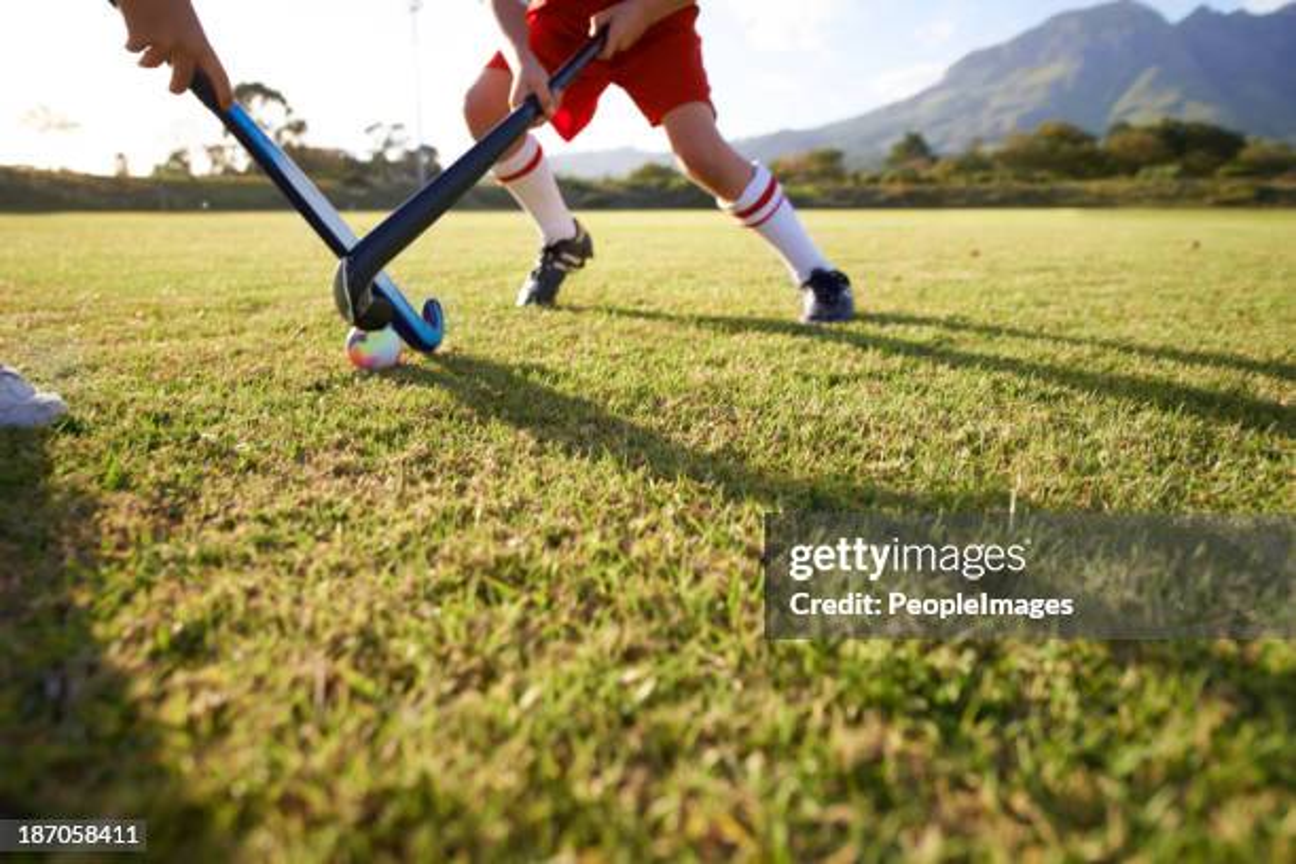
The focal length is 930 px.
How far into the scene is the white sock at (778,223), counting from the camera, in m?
1.93 m
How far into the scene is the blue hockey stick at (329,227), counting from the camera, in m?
1.40 m
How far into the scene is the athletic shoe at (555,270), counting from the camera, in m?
2.18 m
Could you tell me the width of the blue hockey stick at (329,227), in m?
0.04 m
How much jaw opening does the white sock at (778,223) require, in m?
0.09 m
